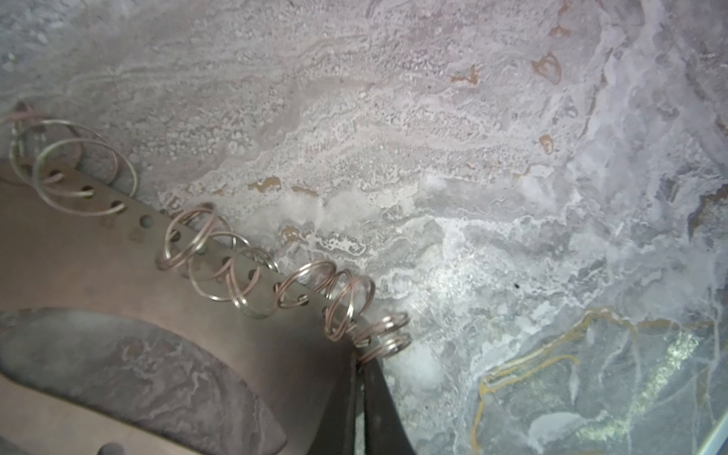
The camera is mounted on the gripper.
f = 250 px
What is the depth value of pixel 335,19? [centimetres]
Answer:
10.5
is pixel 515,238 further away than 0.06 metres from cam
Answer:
yep
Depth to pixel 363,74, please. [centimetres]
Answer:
10.6
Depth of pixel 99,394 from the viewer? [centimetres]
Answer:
8.7
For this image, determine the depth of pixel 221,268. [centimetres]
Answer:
9.2
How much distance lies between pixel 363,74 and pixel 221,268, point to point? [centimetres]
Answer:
9.0
